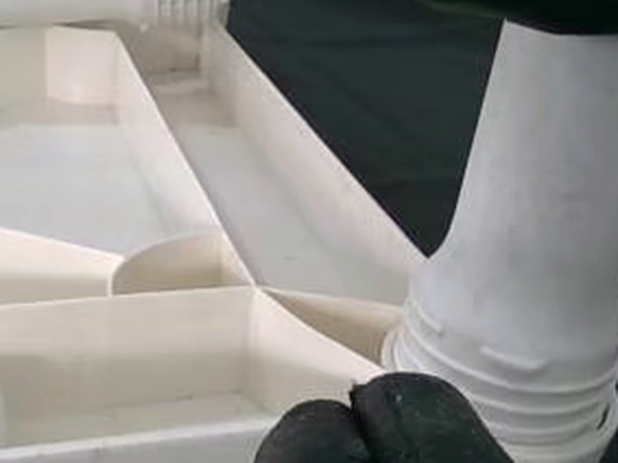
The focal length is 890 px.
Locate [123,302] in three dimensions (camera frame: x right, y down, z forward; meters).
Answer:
(-0.041, 0.016, 0.193)

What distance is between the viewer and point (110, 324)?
0.638 feet

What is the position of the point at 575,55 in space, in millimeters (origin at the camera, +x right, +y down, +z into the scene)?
(43, -28, 147)

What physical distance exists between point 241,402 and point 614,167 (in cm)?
10.1

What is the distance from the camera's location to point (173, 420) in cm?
20.0

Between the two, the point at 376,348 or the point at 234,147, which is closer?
the point at 376,348

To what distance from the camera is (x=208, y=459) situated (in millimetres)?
163

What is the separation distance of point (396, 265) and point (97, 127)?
16.3 cm

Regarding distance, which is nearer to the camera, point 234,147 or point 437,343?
point 437,343

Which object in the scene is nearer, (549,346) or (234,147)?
(549,346)

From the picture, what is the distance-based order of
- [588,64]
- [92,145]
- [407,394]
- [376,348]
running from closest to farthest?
1. [407,394]
2. [588,64]
3. [376,348]
4. [92,145]

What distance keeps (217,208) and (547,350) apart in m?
0.16

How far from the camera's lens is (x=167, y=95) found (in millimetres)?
396

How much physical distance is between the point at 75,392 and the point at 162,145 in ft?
0.40

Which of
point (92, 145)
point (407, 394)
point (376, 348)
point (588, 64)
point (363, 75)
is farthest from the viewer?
point (363, 75)

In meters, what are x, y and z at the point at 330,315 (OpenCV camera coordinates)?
(0.005, 0.019, 0.198)

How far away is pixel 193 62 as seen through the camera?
0.40 m

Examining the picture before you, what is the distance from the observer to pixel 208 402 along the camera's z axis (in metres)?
0.21

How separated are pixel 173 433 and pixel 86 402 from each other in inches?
1.91

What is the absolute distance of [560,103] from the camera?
5.98 inches

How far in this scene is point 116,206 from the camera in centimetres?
29.4

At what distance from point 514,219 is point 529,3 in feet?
0.16

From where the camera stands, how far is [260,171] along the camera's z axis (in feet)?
1.08
